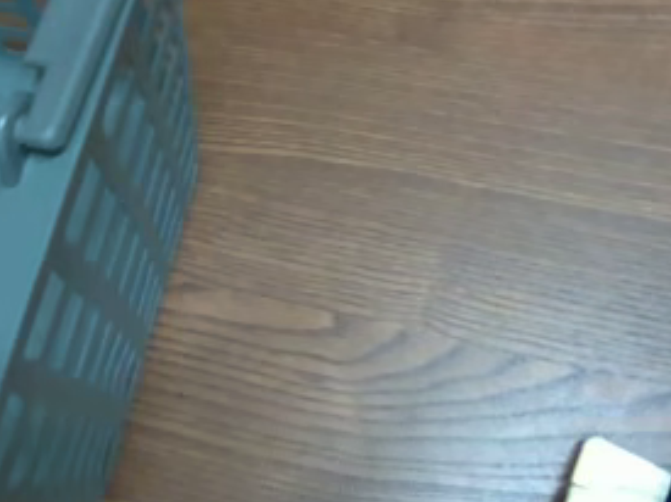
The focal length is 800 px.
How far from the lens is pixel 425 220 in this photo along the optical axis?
1.495ft

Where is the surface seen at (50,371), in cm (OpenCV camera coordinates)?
(-8.8, 3.7, 23.6)

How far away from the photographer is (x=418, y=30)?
1.614 feet

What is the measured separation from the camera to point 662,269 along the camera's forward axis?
0.447 m

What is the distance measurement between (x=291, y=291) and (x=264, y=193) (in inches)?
2.39

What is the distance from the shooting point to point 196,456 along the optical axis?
417mm

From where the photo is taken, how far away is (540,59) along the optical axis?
19.11 inches

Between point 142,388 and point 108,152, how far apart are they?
8.39 inches

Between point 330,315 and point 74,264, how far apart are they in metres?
0.220

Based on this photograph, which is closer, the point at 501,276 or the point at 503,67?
the point at 501,276

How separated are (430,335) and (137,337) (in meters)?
0.162

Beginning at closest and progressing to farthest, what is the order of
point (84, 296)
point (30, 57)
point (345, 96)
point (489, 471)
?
point (30, 57) < point (84, 296) < point (489, 471) < point (345, 96)

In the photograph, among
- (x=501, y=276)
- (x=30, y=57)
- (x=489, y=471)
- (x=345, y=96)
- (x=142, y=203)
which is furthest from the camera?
(x=345, y=96)

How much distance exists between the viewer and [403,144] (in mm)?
470

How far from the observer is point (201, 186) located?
462mm

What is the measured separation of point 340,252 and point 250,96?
113 mm

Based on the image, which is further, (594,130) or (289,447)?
(594,130)

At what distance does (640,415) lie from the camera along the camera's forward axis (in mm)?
424

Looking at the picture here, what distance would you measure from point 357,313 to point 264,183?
0.093 meters

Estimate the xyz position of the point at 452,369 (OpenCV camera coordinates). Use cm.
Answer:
(6.1, 6.3, 43.2)

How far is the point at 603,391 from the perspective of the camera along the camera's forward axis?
16.86 inches

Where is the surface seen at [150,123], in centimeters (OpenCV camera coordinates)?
(-6.9, -4.8, 28.9)

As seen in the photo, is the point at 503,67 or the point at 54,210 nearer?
the point at 54,210
